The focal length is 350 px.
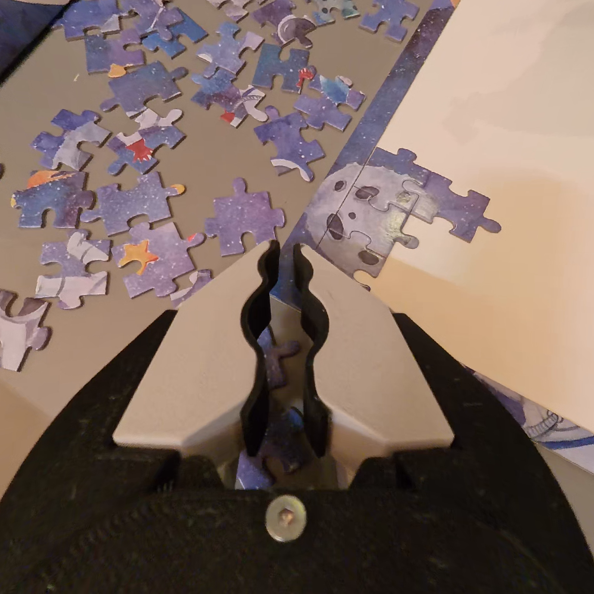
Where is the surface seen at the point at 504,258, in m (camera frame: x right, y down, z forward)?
(0.099, -0.019, 0.166)

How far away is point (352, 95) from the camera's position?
18.7 cm

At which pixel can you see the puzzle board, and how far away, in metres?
[527,100], 0.189 metres

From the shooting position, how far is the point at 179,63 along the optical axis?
190 millimetres

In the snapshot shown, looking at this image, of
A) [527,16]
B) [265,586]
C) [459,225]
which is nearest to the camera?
[265,586]

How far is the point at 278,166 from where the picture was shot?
17.5 cm

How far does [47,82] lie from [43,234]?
3.61 inches

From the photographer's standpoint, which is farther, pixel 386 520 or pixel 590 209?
pixel 590 209

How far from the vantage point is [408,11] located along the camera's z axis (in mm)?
203

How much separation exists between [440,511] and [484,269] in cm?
13.8

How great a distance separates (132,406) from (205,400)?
1.5 cm

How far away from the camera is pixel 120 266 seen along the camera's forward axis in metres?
0.16

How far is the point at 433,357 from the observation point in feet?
0.27

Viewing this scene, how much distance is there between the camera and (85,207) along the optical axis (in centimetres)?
16.5

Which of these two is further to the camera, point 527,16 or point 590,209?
point 527,16

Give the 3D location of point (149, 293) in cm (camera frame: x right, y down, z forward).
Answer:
(-6.7, -0.2, 15.8)

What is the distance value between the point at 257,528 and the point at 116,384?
0.143 feet

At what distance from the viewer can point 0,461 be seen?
138mm
